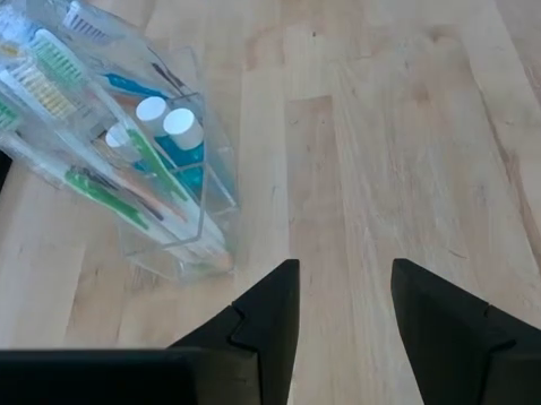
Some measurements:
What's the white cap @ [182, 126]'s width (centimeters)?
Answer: 2
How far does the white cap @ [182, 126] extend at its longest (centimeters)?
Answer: 3
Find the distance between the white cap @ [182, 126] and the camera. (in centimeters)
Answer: 25
